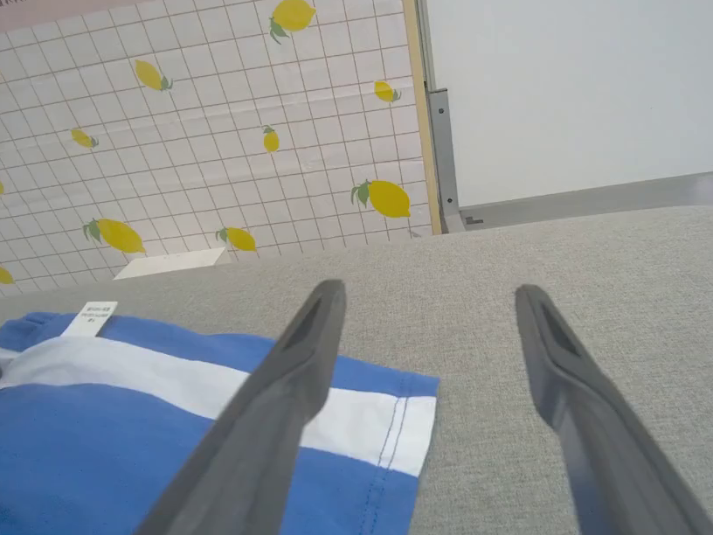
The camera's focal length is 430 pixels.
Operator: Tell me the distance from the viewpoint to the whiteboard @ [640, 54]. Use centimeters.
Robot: 82.7 centimeters
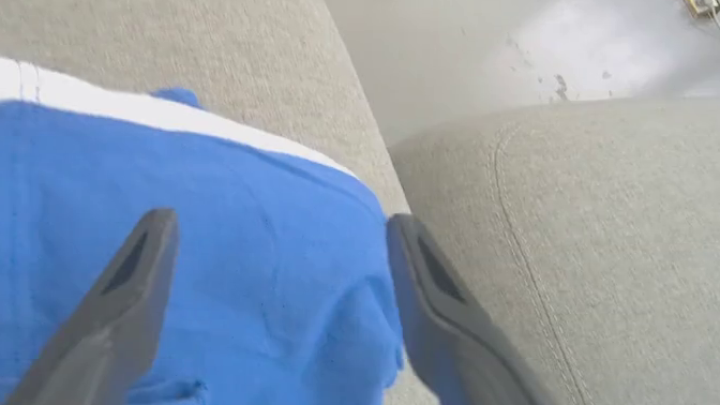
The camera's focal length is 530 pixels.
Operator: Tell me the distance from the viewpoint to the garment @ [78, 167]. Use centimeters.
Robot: 14.2 centimeters
